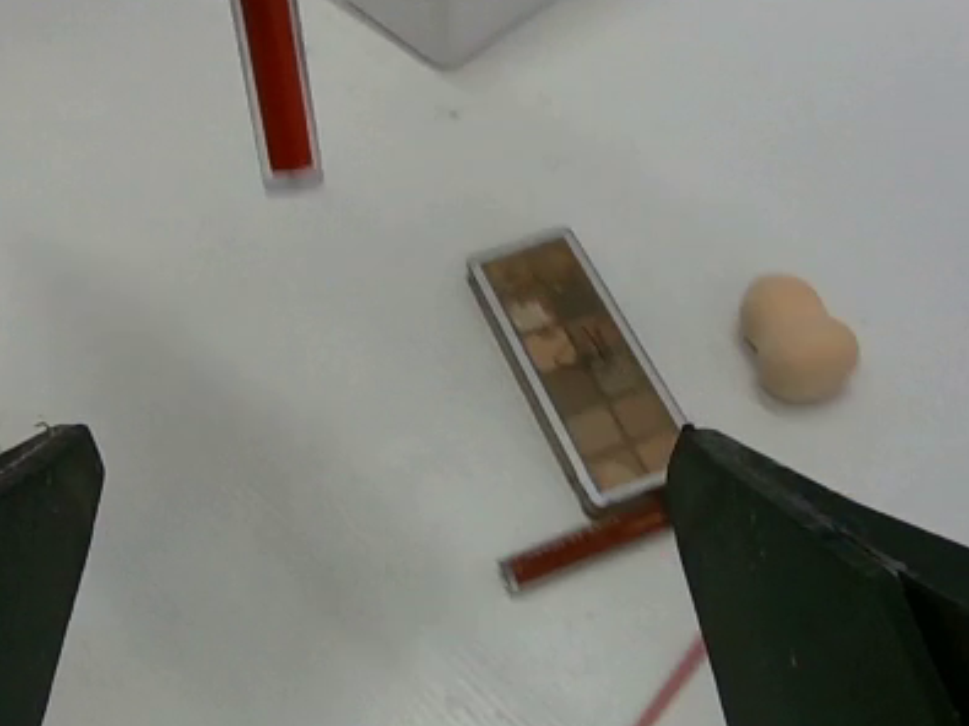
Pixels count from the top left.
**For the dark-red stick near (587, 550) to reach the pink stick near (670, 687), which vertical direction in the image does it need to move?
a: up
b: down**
b

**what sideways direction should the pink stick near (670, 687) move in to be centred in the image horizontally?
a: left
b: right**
a

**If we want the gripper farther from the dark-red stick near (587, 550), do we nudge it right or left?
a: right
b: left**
b

